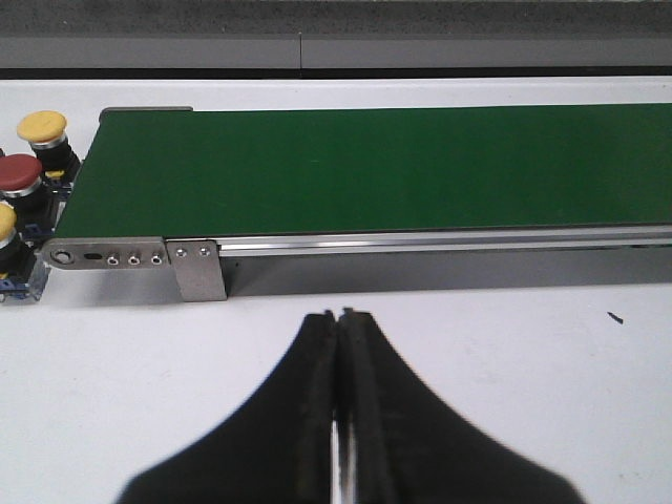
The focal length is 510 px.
**Question:** Of point (246, 129) and point (510, 102), which one is farther from the camera?
**Answer:** point (510, 102)

**Question:** Of point (529, 317) and point (193, 65), which one is farther from the camera?
**Answer:** point (193, 65)

**Question:** How far into the scene is point (500, 194), counting from the camera, in meters? Just the number.
**Answer:** 0.388

**Question:** I want to know how far point (529, 317) is from point (483, 258). Answer in meters. Just the number.
**Answer:** 0.063

**Question:** Point (483, 258) — depth, in meters? Just the number.
**Answer:** 0.436

**Question:** Work out how far point (447, 180) is from the camera's viewpoint. Answer in meters. Just the number.
**Answer:** 0.398

